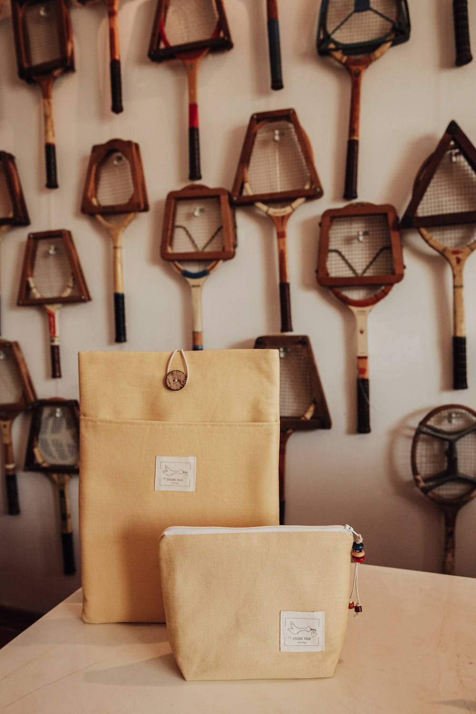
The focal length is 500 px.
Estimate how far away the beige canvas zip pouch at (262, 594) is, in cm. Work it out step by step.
Endpoints: (159, 557), (364, 557)
Physical size ≈ 33.0 cm
Size in pixels = 364 - 159 = 205 px
Depth = focal length × physical size / size in pixels = 500 × 33.0 / 205 = 80.5 cm
